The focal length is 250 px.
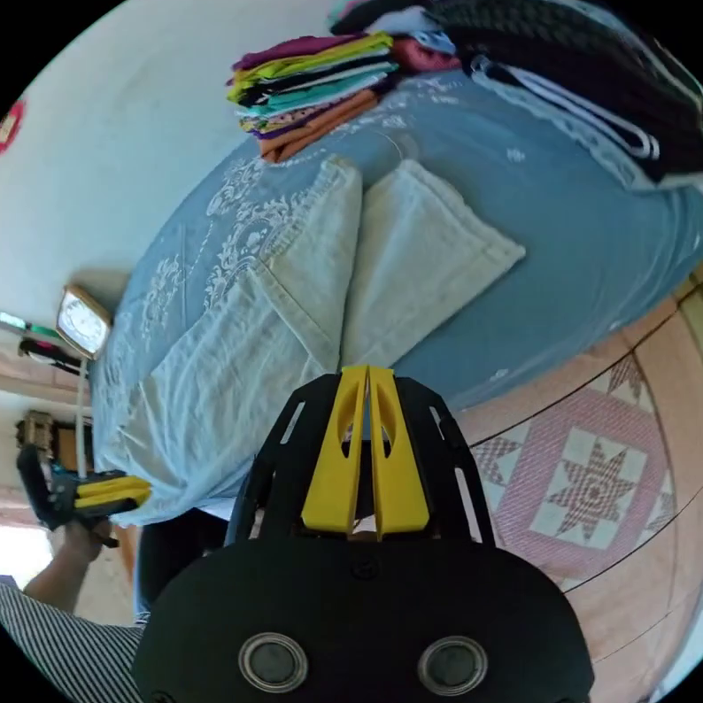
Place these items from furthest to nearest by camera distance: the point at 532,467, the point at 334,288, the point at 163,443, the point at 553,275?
1. the point at 532,467
2. the point at 163,443
3. the point at 334,288
4. the point at 553,275

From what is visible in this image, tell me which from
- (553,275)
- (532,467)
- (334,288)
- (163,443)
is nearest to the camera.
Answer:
(553,275)

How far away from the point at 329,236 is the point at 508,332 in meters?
0.346

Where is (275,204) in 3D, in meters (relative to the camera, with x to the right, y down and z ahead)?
(-0.197, -0.379, 0.572)

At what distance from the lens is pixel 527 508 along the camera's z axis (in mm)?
715

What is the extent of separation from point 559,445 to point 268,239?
3.966 feet

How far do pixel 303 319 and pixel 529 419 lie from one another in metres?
0.946

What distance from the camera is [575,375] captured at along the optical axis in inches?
29.56

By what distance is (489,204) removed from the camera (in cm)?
31.4

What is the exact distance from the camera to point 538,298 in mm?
266

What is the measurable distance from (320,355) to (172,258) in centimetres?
96.1

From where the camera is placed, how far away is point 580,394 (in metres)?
0.730

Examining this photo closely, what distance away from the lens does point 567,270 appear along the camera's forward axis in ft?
0.810

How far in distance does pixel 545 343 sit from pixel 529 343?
1.18 inches

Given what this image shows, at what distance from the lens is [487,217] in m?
0.311

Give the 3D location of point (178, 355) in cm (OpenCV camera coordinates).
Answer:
(-47.5, 0.1, 59.2)

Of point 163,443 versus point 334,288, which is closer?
point 334,288

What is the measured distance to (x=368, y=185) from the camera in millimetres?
441

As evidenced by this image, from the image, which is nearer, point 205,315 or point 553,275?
point 553,275

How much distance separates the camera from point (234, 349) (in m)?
0.475

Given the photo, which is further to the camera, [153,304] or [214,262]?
[153,304]

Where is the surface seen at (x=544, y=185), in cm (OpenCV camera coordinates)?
(30.3, -28.0, 27.7)

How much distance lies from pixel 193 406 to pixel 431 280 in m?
0.540
